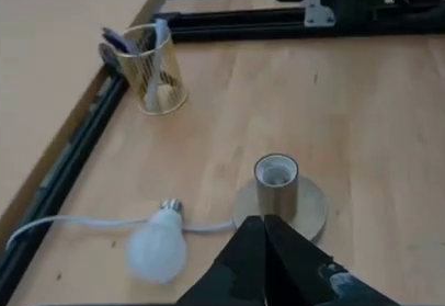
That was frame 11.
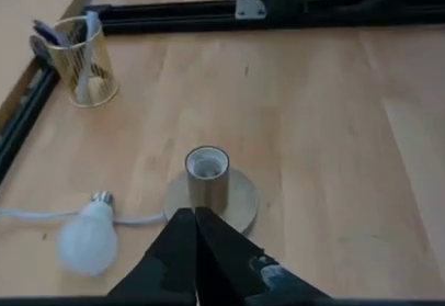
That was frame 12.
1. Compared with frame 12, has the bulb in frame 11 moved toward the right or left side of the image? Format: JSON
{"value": "right"}
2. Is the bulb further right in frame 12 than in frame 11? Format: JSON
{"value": "no"}
